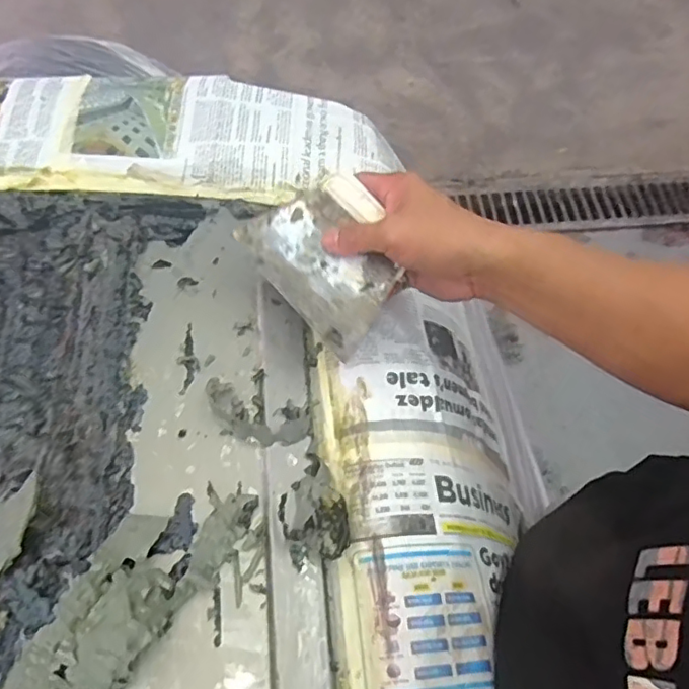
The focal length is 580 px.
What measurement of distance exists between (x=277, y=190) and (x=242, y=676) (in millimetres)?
403

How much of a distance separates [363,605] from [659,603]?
19.7 centimetres

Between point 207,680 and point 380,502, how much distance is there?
0.152 metres

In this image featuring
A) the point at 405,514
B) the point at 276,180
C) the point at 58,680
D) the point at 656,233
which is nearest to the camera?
the point at 58,680

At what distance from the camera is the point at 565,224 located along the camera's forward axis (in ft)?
8.280

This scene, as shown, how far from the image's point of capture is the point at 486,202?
2574mm

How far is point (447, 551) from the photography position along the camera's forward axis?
1.310ft

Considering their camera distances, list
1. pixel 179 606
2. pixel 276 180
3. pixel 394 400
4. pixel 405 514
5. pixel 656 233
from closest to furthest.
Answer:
1. pixel 179 606
2. pixel 405 514
3. pixel 394 400
4. pixel 276 180
5. pixel 656 233

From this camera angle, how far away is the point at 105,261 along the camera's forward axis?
49.2 cm

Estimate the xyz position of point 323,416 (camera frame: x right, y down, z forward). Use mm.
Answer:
(-16, 56, 452)

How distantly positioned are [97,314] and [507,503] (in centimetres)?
37.8

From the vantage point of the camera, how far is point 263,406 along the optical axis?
0.441 meters

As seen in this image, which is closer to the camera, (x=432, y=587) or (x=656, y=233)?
(x=432, y=587)

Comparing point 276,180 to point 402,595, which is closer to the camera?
point 402,595

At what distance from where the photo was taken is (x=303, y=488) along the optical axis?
0.408 meters

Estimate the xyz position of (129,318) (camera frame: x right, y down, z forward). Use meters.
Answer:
(-0.174, -0.021, 0.473)

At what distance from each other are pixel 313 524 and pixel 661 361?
25.2 centimetres

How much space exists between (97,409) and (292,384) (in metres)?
0.143

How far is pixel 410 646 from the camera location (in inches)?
14.24

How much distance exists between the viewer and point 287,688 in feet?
1.141

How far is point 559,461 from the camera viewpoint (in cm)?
198.2

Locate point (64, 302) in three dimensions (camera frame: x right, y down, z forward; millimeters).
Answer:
(-228, -34, 475)

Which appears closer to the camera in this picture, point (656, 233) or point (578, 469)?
point (578, 469)
